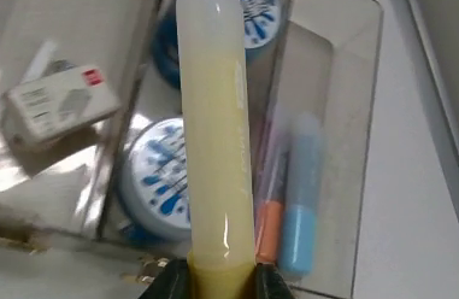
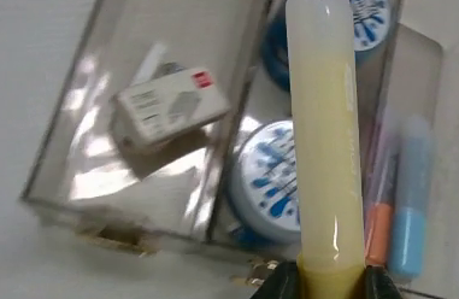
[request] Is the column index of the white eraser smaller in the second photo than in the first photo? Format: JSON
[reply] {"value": "no"}
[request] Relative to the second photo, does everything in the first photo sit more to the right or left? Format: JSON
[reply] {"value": "left"}
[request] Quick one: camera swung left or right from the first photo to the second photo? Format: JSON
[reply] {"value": "left"}
